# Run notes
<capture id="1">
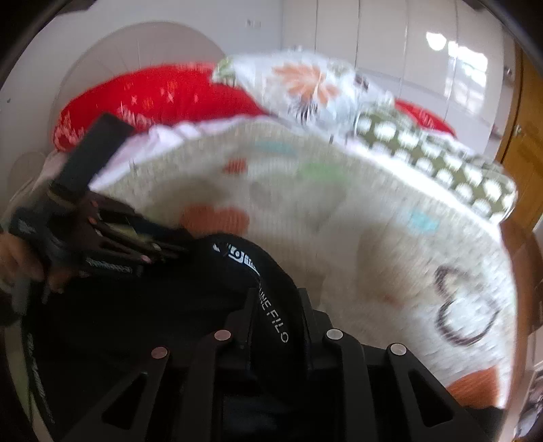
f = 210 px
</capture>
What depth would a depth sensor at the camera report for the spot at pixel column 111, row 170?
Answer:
Approx. 35.4 centimetres
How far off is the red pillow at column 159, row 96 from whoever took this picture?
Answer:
Approx. 43.8 centimetres
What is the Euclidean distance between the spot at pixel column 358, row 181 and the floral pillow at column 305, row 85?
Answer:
Approx. 32.0 centimetres
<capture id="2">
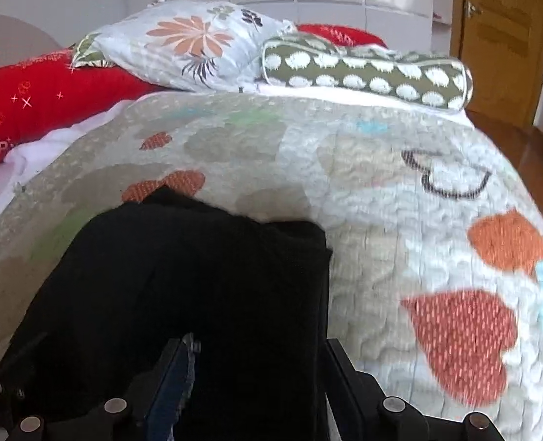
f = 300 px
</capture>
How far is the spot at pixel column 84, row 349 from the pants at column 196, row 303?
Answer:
Approx. 6.5 centimetres
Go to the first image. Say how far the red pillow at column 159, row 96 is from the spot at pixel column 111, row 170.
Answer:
Approx. 28.2 centimetres
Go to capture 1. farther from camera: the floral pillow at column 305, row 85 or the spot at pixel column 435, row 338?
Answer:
The floral pillow at column 305, row 85
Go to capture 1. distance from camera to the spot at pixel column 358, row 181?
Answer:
Approx. 29.8 centimetres
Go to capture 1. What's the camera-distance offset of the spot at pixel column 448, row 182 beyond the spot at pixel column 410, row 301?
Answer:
Approx. 12.6 centimetres
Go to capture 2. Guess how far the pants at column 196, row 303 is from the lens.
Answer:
Approx. 14.1 centimetres
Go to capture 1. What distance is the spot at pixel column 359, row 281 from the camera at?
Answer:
Approx. 18.7 centimetres
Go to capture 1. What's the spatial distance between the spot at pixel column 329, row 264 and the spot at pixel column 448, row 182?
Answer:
Approx. 33.1 centimetres
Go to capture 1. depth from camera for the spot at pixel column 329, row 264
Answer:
Approx. 20.1 centimetres
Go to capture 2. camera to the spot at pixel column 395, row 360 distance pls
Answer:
Approx. 15.4 centimetres
